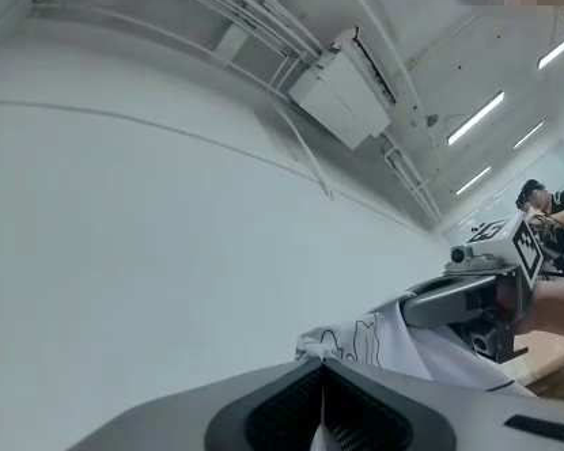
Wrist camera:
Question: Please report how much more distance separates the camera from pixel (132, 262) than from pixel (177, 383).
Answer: It's 9.0 cm farther away.

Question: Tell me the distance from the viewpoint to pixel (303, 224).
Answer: Maybe 76.3 cm.

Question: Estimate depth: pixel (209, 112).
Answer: Its depth is about 91.5 cm.

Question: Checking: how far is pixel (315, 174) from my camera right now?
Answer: That's 125.2 cm.

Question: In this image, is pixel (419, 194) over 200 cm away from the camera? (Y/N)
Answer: Y.

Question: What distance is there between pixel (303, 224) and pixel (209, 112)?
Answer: 69.3 cm or so.

